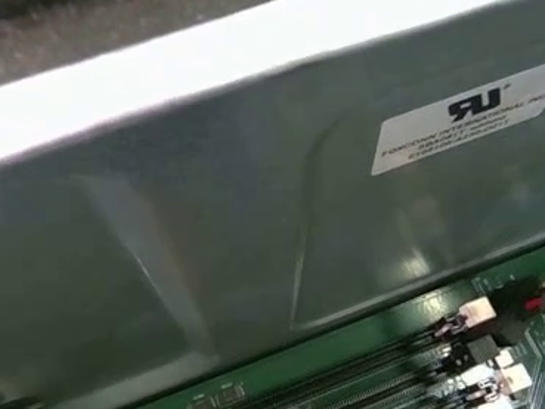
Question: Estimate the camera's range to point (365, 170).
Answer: 9.0 cm

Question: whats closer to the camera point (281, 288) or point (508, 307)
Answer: Point (281, 288)

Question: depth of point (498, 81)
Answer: 7.9 cm

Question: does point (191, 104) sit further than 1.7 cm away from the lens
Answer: Yes

